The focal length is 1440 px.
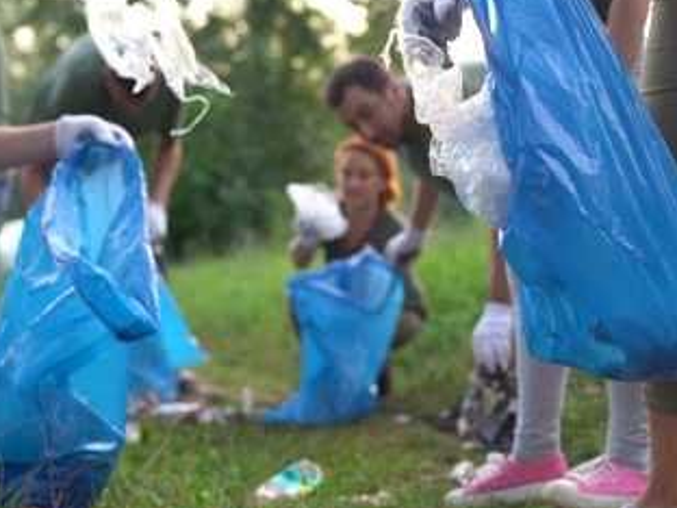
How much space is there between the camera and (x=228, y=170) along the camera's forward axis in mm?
13869

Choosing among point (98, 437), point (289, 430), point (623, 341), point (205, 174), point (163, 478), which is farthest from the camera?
point (205, 174)

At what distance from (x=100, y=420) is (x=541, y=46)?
1147 mm

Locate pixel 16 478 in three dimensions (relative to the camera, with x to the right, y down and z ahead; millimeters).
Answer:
(-607, 424, 2742)

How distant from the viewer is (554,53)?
6.86 ft

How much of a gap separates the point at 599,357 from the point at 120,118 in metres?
3.11

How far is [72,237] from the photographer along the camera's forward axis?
2812 millimetres

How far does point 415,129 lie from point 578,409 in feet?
3.26

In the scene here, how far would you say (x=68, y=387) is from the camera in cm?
269

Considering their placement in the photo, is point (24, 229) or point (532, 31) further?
point (24, 229)

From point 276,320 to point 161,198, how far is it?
82.6 inches

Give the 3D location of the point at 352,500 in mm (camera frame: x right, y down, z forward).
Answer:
(32, 563, 3286)

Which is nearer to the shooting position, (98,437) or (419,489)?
(98,437)

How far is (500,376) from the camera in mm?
4042

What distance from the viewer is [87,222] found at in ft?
9.56

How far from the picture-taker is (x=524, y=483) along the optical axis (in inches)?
123

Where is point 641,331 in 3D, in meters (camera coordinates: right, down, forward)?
(0.43, 0.11, 2.01)

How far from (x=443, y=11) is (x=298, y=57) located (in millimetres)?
12477

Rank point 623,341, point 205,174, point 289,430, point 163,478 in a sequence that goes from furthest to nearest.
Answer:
point 205,174 → point 289,430 → point 163,478 → point 623,341

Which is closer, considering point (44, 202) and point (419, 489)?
point (44, 202)

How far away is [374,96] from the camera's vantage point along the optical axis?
437 cm

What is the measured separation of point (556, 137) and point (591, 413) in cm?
243

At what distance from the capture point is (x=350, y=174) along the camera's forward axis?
5.43 metres
